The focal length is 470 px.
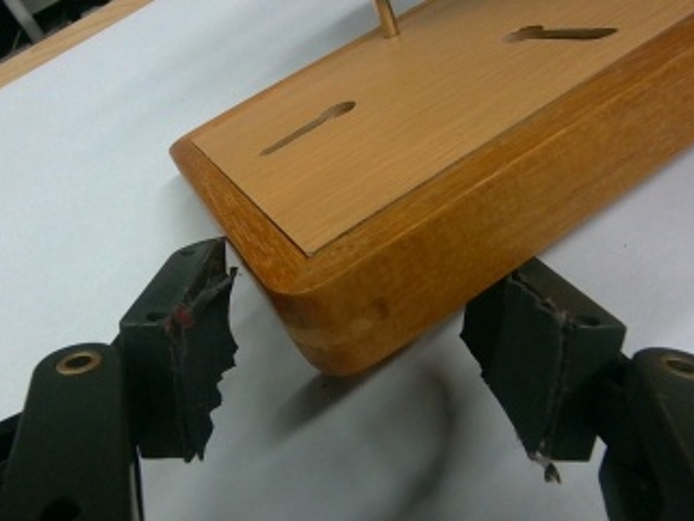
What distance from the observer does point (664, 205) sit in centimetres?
13.9

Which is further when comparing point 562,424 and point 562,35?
point 562,35

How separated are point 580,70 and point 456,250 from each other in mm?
50

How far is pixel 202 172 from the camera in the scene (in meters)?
0.124

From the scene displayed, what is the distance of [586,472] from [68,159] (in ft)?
0.725

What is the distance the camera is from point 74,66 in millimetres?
252

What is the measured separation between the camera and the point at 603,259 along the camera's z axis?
132mm

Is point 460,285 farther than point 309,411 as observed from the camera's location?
No

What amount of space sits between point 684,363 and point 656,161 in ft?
0.162

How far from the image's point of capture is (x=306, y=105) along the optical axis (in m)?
0.147

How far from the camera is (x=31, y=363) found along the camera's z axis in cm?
14.2

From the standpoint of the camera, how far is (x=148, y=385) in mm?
70

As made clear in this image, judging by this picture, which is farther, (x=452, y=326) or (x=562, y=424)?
(x=452, y=326)

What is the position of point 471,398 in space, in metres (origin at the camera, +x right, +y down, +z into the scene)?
(0.030, 0.033, 0.116)

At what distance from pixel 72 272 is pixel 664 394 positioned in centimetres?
17.2

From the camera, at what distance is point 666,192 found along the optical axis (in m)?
0.142

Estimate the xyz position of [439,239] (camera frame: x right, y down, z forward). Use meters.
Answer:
(0.015, -0.003, 0.079)
